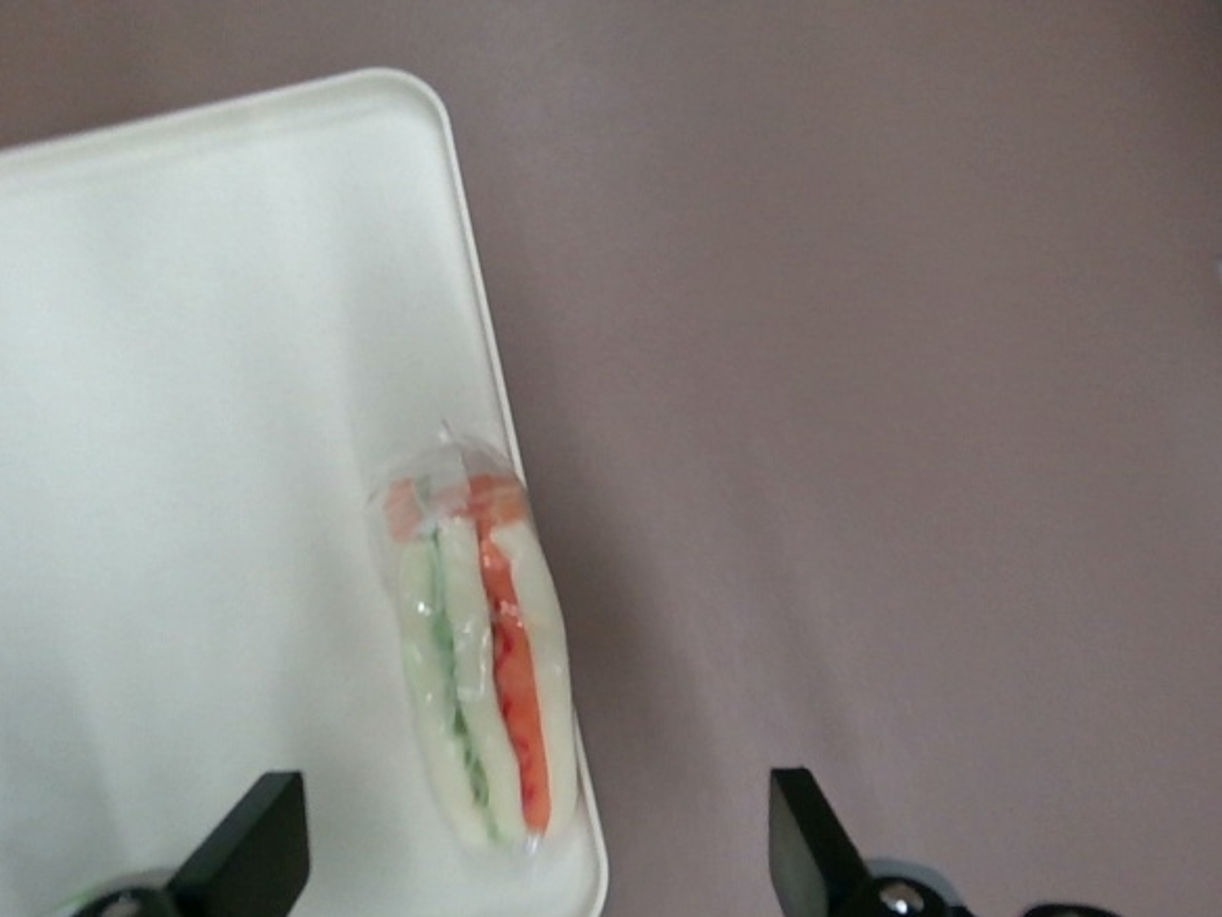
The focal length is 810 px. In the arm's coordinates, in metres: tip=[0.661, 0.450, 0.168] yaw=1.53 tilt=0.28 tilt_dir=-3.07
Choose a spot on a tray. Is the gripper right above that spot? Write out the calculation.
Tray: pixel (199, 318)
Going straight down, the gripper lands at: (590, 695)
Offset right in the image ≈ -0.168 m
Offset up in the image ≈ 0.165 m
Image right, in the arm's axes = (cos(yaw), sin(yaw)) = (cos(1.53), sin(1.53)) = (0.041, 0.999)
Image up, in the arm's axes = (-sin(yaw), cos(yaw)) = (-0.999, 0.041)
Move = offset right · image right + offset up · image up = -0.168 · (0.041, 0.999) + 0.165 · (-0.999, 0.041) = (-0.172, -0.161) m
Goal = tip + move = (0.661, 0.450) + (-0.172, -0.161) = (0.489, 0.289) m
Length of the move = √((-0.172)² + (-0.161)²) = 0.236 m
Lined up (within 0.02 m)? 0.236 ≥ 0.02, so no
